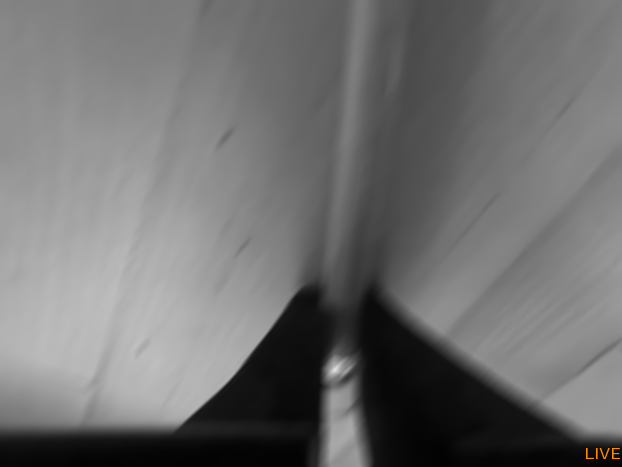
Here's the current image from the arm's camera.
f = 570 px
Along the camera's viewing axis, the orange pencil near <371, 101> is 74 mm out.
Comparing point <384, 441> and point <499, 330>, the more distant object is point <499, 330>.
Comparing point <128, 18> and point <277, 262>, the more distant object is point <277, 262>.
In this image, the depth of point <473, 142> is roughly 81 mm.
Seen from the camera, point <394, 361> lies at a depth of 76 mm.
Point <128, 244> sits 98 mm from the camera.
